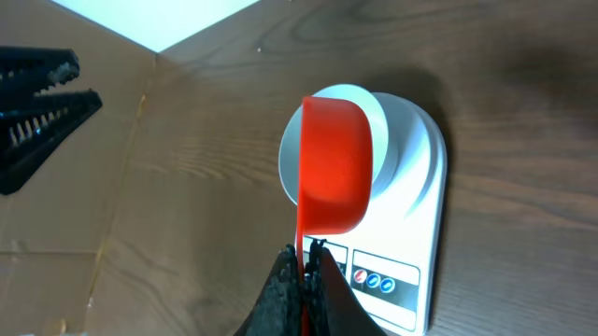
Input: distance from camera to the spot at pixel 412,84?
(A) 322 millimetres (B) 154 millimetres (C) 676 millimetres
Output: A
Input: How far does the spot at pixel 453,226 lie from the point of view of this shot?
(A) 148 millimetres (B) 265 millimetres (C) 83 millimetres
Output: B
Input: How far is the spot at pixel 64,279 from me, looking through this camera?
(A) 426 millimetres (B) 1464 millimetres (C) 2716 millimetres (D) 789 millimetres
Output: D
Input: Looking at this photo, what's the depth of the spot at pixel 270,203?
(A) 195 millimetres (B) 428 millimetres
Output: B
